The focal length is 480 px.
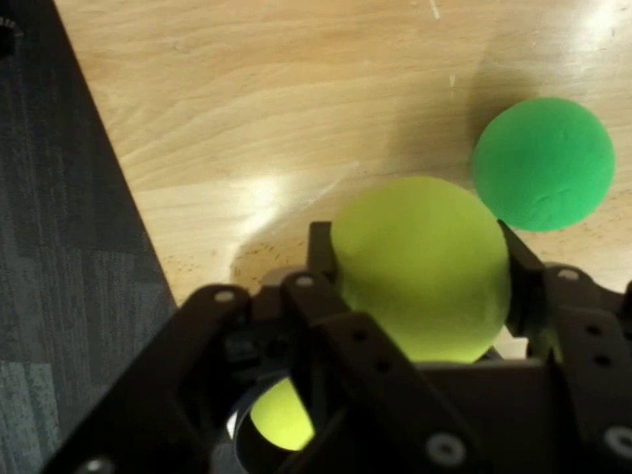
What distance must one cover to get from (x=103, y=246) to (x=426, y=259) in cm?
132.7

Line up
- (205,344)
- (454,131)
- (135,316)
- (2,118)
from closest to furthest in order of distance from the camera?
(205,344) → (454,131) → (2,118) → (135,316)

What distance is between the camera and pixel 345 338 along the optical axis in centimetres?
9.1

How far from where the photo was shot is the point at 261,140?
9.05 inches

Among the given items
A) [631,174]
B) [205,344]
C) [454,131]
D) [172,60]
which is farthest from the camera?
[631,174]

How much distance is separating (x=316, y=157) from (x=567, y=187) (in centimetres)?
11.3

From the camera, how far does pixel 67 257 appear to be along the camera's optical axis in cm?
132.8

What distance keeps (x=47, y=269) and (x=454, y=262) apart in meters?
1.436

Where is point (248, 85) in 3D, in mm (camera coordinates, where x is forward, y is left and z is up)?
(213, 29, 66)

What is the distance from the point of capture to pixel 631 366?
3.21 inches

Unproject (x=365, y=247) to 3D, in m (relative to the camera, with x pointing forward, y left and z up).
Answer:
(0.140, -0.015, -0.003)

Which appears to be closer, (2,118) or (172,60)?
(172,60)

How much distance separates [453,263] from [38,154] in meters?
1.224

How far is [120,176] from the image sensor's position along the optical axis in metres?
1.196

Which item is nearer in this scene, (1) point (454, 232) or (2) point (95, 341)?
(1) point (454, 232)

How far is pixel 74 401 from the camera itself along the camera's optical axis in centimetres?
170.2

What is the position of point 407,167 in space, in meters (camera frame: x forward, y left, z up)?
(0.247, -0.047, 0.036)

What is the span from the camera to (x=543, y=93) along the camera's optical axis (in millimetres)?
230

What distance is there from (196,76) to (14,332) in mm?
1565

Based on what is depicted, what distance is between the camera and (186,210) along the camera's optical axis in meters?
0.250

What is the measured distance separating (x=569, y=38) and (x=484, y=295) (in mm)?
149

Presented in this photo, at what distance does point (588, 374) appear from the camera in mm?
80

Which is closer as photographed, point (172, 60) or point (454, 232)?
point (454, 232)
